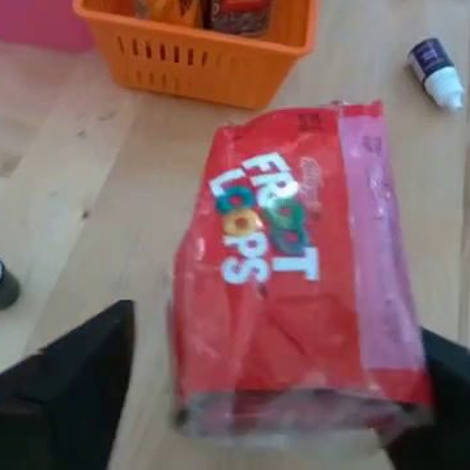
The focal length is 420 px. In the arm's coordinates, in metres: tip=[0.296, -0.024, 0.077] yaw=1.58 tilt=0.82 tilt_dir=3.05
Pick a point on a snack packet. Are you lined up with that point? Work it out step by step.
Snack packet: at (295, 338)
Spot straight below the gripper: (235, 312)
Error right in the picture ≈ 0.002 m
Error up in the picture ≈ -0.016 m
Picture right, in the arm's axes = (cos(yaw), sin(yaw)) = (cos(1.58), sin(1.58)) = (-0.009, 1.000)
Picture up, in the arm's axes = (-sin(yaw), cos(yaw)) = (-1.000, -0.009)
Move = error right × picture right + error up × picture up = 0.002 × (-0.009, 1.000) + (-0.016) × (-1.000, -0.009) = (0.016, 0.002) m
New position = tip + move = (0.296, -0.024) + (0.016, 0.002) = (0.312, -0.022) m
Distance to move = √(0.016² + 0.002²) = 0.016 m
Lined up (within 0.02 m)? 0.016 < 0.02, so yes
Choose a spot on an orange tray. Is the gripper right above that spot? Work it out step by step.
Orange tray: at (171, 59)
Spot straight below the gripper: (235, 312)
Error right in the picture ≈ -0.019 m
Error up in the picture ≈ 0.142 m
Picture right, in the arm's axes = (cos(yaw), sin(yaw)) = (cos(1.58), sin(1.58)) = (-0.009, 1.000)
Picture up, in the arm's axes = (-sin(yaw), cos(yaw)) = (-1.000, -0.009)
Move = error right × picture right + error up × picture up = -0.019 × (-0.009, 1.000) + 0.142 × (-1.000, -0.009) = (-0.142, -0.020) m
New position = tip + move = (0.296, -0.024) + (-0.142, -0.020) = (0.154, -0.044) m
Distance to move = √((-0.142)² + (-0.020)²) = 0.143 m
Lined up (within 0.02 m)? 0.143 ≥ 0.02, so no
